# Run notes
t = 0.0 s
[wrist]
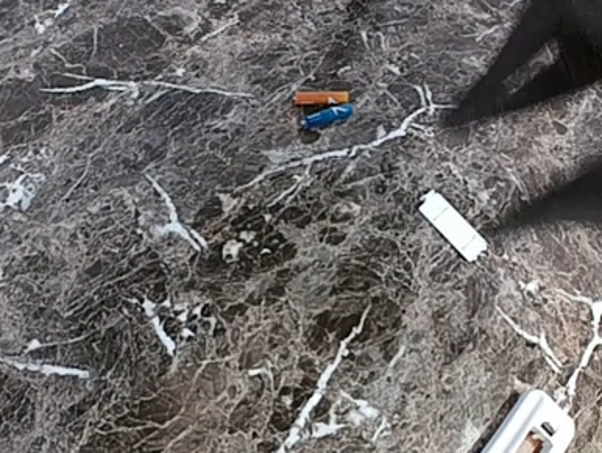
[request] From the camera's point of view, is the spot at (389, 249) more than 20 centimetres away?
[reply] Yes
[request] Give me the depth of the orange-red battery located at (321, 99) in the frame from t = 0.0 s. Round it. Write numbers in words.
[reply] Forty-one centimetres
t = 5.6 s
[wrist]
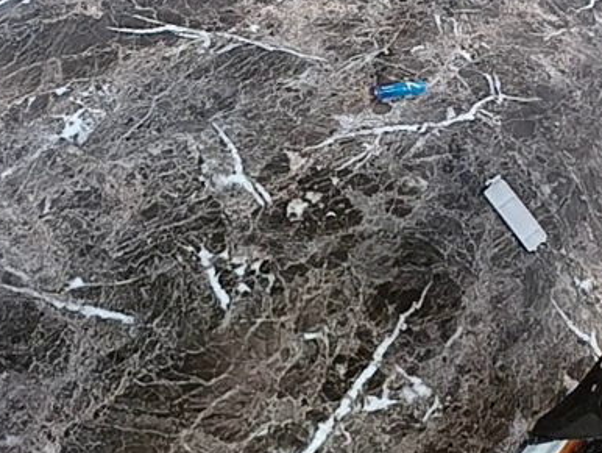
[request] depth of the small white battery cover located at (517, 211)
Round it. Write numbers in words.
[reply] Thirty-eight centimetres
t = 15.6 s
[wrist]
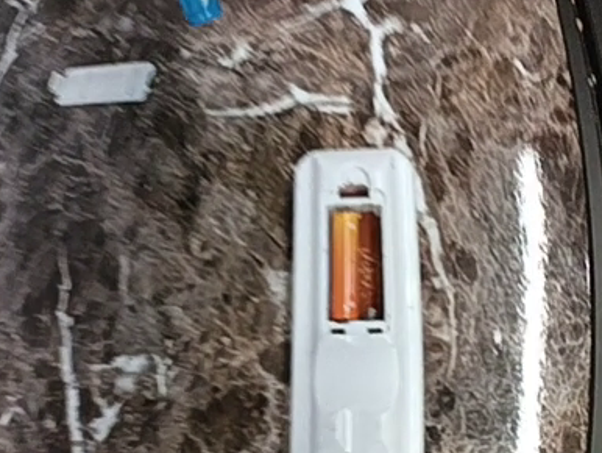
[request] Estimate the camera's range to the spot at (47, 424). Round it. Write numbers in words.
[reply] Twenty-one centimetres
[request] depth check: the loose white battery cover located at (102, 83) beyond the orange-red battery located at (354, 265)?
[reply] Yes
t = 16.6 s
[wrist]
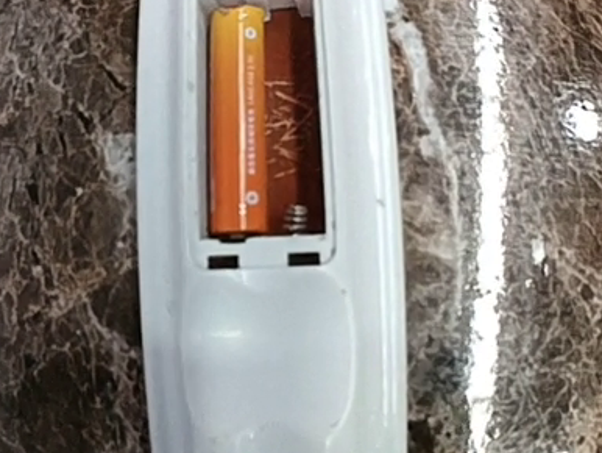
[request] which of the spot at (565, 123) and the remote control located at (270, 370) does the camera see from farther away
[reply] The spot at (565, 123)
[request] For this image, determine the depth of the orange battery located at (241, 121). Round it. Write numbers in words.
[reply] Nine centimetres
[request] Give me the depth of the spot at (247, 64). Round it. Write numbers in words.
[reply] Nine centimetres
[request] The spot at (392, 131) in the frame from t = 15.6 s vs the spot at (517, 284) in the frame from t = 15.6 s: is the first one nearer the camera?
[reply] No
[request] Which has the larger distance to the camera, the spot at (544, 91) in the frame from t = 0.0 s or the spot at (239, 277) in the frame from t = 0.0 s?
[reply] The spot at (239, 277) in the frame from t = 0.0 s
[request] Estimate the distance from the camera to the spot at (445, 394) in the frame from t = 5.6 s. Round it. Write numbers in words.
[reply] Thirty-one centimetres
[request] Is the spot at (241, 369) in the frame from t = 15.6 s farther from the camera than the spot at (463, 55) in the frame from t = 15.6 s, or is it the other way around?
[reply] The spot at (463, 55) in the frame from t = 15.6 s
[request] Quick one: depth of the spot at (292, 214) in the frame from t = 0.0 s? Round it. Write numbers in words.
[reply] Thirty-seven centimetres
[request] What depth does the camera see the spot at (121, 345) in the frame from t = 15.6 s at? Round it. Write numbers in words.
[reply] Twenty-two centimetres
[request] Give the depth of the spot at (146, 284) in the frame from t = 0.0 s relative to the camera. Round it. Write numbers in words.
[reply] Thirty-three centimetres
